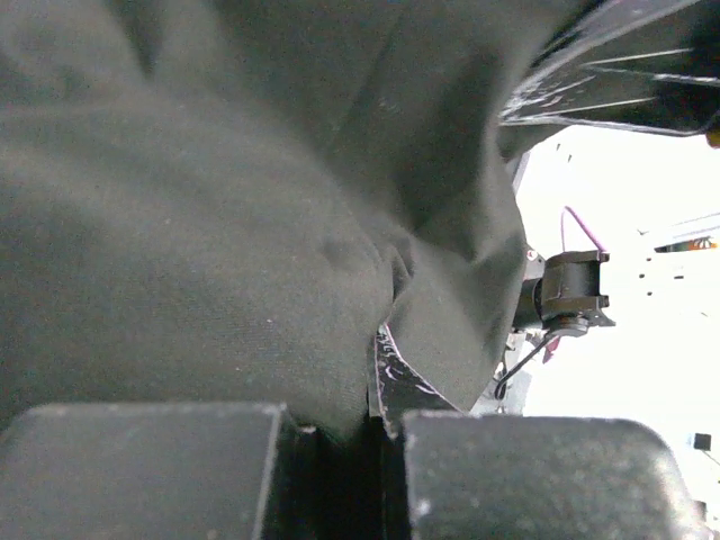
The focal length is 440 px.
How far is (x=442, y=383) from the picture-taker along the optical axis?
0.538ft

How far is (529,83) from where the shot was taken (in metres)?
0.149

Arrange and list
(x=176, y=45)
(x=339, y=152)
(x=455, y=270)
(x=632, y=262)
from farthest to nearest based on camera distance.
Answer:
(x=632, y=262) → (x=455, y=270) → (x=339, y=152) → (x=176, y=45)

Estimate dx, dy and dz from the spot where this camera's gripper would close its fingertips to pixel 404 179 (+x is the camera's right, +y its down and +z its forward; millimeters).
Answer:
(19, -56, 21)

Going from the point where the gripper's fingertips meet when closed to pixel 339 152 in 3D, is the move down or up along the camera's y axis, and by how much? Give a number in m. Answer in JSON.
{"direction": "up", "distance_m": 0.064}

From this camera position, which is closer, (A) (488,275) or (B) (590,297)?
(A) (488,275)

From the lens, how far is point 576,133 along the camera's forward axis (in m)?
0.744

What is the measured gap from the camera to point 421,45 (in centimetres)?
14.4

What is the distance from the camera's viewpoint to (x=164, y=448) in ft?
0.103

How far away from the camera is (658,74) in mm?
144

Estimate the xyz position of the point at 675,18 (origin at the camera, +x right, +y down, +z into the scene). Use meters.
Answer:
(0.093, -0.076, 0.129)

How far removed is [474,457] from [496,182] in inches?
5.99

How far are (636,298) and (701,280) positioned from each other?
0.055 meters

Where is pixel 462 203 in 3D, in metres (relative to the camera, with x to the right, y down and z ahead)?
(0.040, -0.028, 0.172)

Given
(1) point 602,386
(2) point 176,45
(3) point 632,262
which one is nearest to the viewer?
(2) point 176,45

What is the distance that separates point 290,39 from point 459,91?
0.059 meters

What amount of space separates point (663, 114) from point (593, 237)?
606mm

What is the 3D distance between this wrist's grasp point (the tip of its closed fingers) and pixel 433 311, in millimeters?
37

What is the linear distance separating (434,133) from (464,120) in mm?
11

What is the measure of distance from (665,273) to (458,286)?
33.1cm

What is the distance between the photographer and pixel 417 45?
0.145 meters

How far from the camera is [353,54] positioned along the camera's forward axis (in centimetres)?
14.6

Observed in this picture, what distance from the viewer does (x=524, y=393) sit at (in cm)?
57.2

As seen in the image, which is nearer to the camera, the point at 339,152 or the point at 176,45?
the point at 176,45

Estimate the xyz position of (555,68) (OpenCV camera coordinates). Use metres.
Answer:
(0.064, -0.068, 0.144)

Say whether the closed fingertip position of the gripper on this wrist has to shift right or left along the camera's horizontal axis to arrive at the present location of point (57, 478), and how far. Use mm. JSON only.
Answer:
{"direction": "left", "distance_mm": 19}

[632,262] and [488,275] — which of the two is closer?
[488,275]
